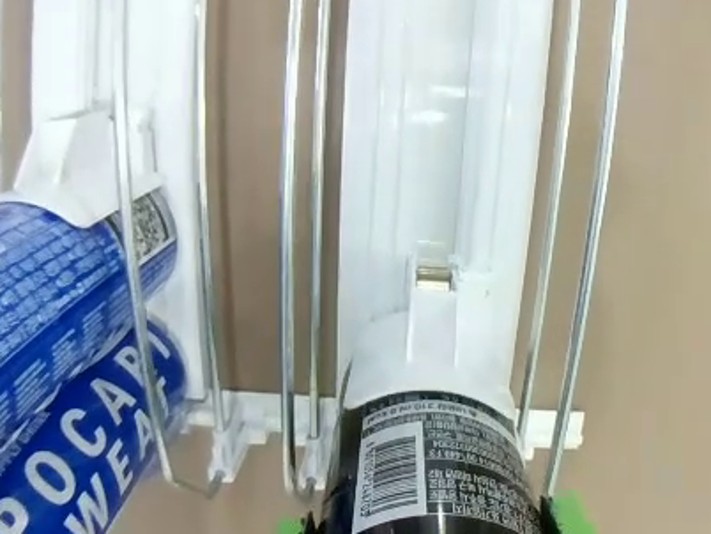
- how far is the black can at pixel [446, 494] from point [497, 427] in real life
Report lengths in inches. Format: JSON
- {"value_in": 1.3}
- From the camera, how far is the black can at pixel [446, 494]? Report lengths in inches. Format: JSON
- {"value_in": 4.6}
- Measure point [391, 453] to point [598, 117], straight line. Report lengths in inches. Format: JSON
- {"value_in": 5.5}
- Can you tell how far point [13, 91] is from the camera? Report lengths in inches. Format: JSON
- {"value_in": 8.6}
